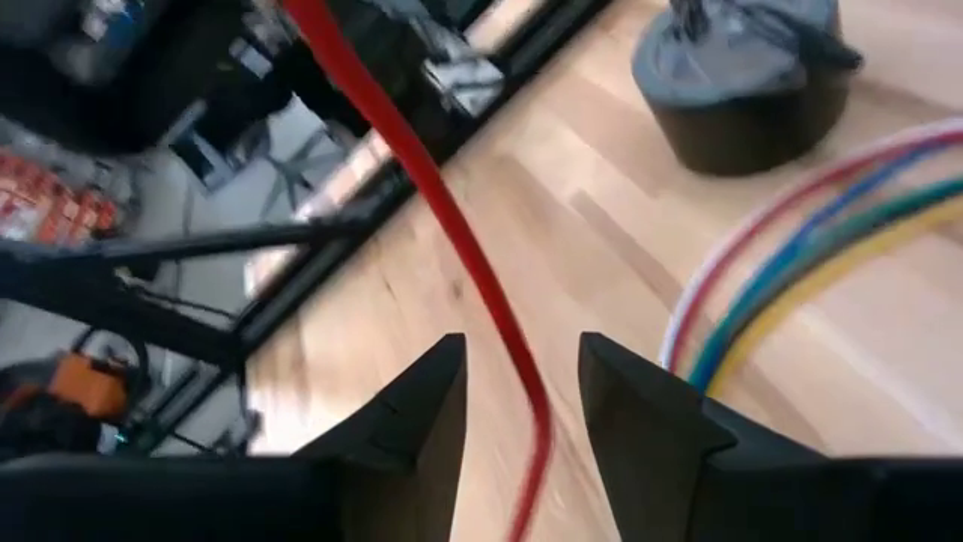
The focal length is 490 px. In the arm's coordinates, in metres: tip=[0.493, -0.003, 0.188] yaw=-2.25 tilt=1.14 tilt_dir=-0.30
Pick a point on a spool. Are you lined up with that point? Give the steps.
Spool: at (741, 89)
Going straight down, the gripper lands at: (752, 496)
Error right in the picture ≈ 0.066 m, after correcting for the viewing angle (in raw pixels, the point is left of the landing spot)
Error up in the picture ≈ 0.169 m
Picture right, in the arm's axes = (cos(yaw), sin(yaw)) = (cos(-2.25), sin(-2.25)) = (-0.628, -0.778)
Picture up, in the arm's axes = (-sin(yaw), cos(yaw)) = (0.778, -0.628)
Move = error right · picture right + error up · picture up = 0.066 · (-0.628, -0.778) + 0.169 · (0.778, -0.628) = (0.090, -0.157) m
Target = tip + move = (0.493, -0.003) + (0.090, -0.157) = (0.583, -0.160) m
Distance to move = √(0.090² + (-0.157)²) = 0.181 m
Lined up (within 0.02 m)? 0.181 ≥ 0.02, so no
